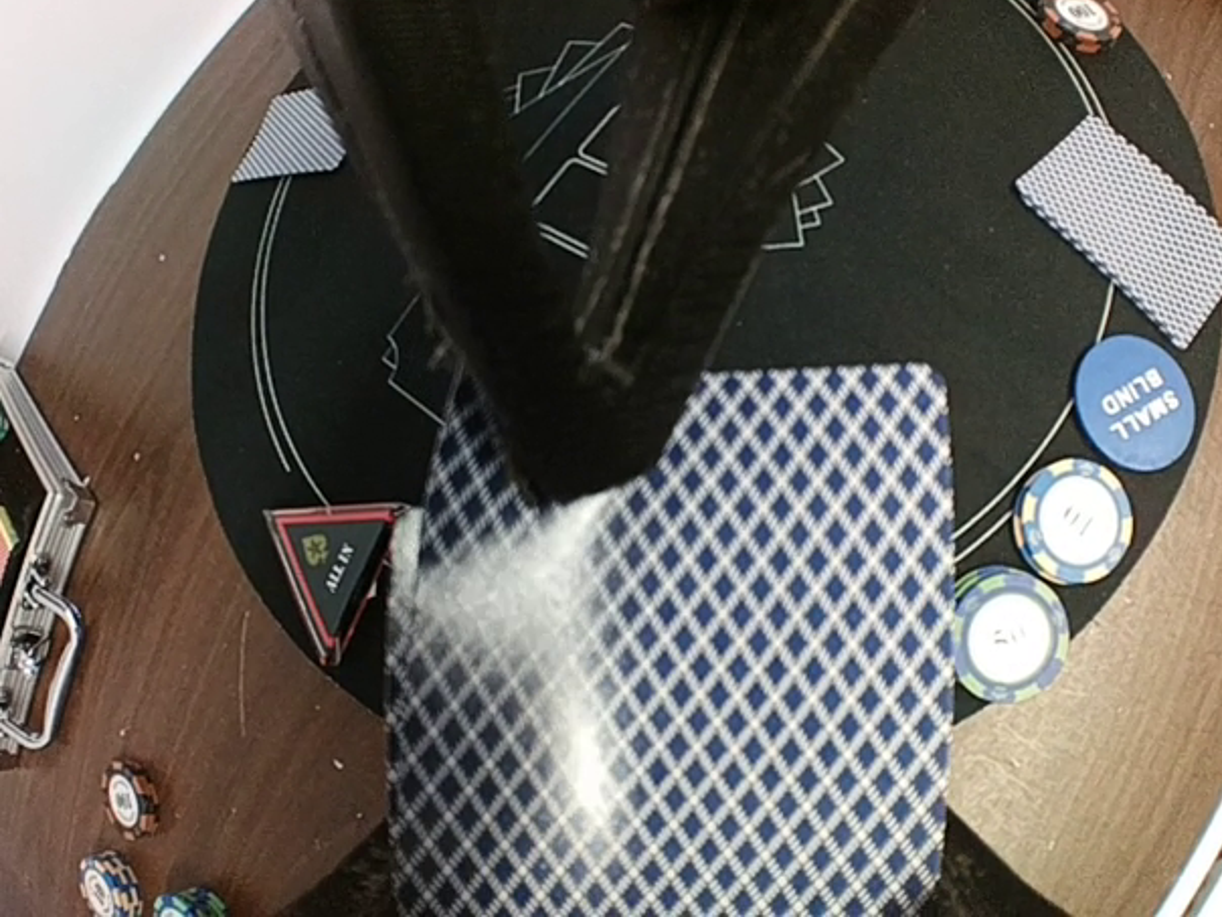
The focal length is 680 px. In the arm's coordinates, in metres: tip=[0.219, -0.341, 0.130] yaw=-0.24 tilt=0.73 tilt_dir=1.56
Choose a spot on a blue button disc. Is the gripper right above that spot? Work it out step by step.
Blue button disc: pixel (1136, 401)
Going straight down, the gripper lands at: (672, 804)
Error right in the picture ≈ 0.139 m
Error up in the picture ≈ 0.097 m
Picture right, in the arm's axes = (cos(yaw), sin(yaw)) = (cos(-0.24), sin(-0.24)) = (0.971, -0.238)
Picture up, in the arm's axes = (-sin(yaw), cos(yaw)) = (0.238, 0.971)
Move = error right · picture right + error up · picture up = 0.139 · (0.971, -0.238) + 0.097 · (0.238, 0.971) = (0.158, 0.061) m
Target = tip + move = (0.219, -0.341) + (0.158, 0.061) = (0.377, -0.280) m
Length of the move = √(0.158² + 0.061²) = 0.169 m
Lined up (within 0.02 m)? 0.169 ≥ 0.02, so no
